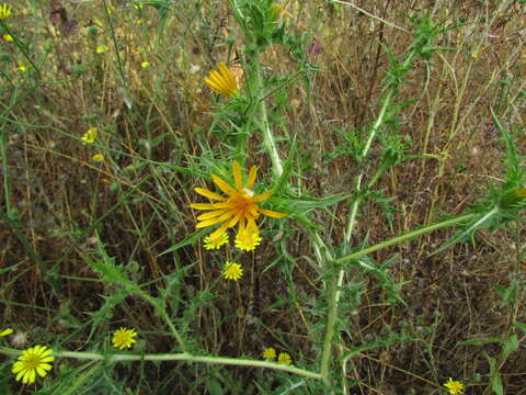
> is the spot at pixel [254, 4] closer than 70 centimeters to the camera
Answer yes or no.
yes
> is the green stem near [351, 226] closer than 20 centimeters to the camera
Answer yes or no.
no
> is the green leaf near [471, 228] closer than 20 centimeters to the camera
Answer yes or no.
no
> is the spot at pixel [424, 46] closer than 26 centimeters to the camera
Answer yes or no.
no
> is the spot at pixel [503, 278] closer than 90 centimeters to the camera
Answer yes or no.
yes
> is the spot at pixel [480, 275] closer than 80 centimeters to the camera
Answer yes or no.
yes
